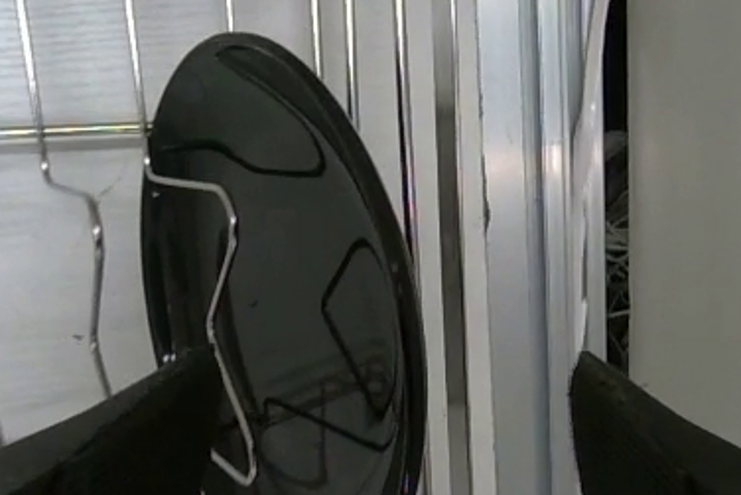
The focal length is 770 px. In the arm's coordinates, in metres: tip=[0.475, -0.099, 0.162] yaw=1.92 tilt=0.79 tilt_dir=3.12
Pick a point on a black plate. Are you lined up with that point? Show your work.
Black plate: at (316, 326)
Where the gripper would land if it went straight down: (382, 362)
Gap right in the picture ~ -0.008 m
Gap up in the picture ~ 0.002 m
Picture right, in the arm's axes = (cos(yaw), sin(yaw)) = (cos(1.92), sin(1.92)) = (-0.342, 0.940)
Picture up, in the arm's axes = (-sin(yaw), cos(yaw)) = (-0.940, -0.342)
Move = gap right * picture right + gap up * picture up = -0.008 * (-0.342, 0.940) + 0.002 * (-0.940, -0.342) = (0.001, -0.008) m
Goal = tip + move = (0.475, -0.099) + (0.001, -0.008) = (0.476, -0.107) m
Distance to move = sqrt(0.001**2 + (-0.008)**2) = 0.008 m
Lined up (within 0.02 m)? 0.008 < 0.02, so yes
